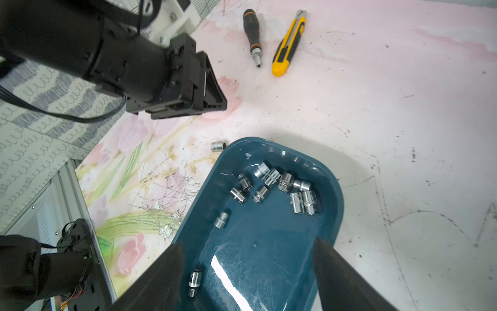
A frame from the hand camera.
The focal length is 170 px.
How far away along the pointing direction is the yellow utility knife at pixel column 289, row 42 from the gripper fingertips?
346 mm
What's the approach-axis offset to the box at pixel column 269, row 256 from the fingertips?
93 mm
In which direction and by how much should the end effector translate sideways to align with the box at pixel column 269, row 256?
right 31 mm
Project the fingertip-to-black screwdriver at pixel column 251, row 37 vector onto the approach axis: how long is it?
386 mm
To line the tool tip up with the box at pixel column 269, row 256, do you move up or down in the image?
down
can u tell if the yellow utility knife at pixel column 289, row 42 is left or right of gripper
right
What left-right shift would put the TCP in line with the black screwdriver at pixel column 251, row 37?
right 9 mm
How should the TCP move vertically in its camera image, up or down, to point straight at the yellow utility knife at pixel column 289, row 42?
up
